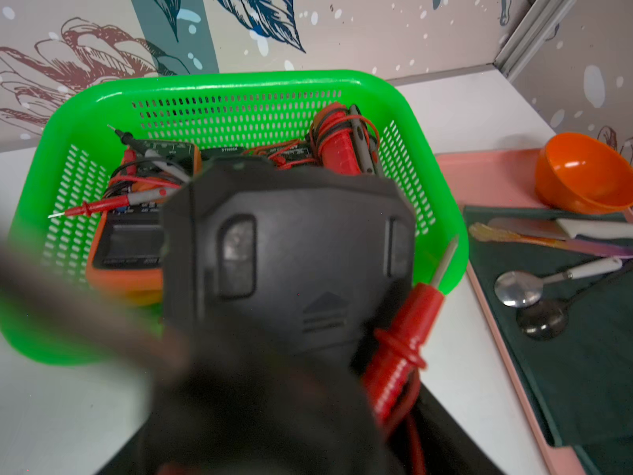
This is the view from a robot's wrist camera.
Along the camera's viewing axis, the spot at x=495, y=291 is 12.9 inches out.
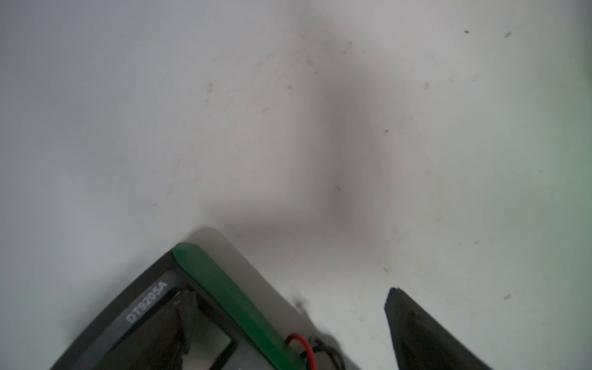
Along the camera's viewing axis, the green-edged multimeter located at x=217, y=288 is 4.0 inches out.
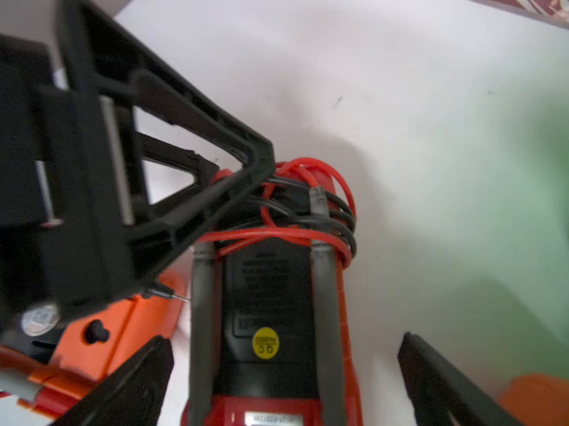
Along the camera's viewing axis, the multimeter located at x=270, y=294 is 4.1 inches out.
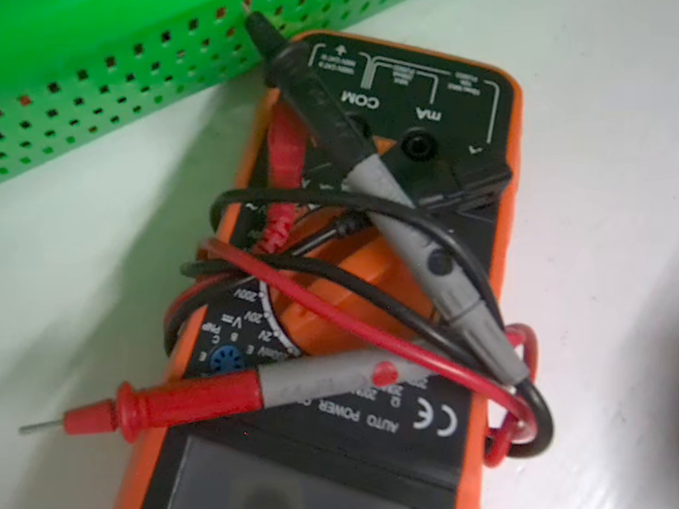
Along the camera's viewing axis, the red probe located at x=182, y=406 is 4.6 inches out.
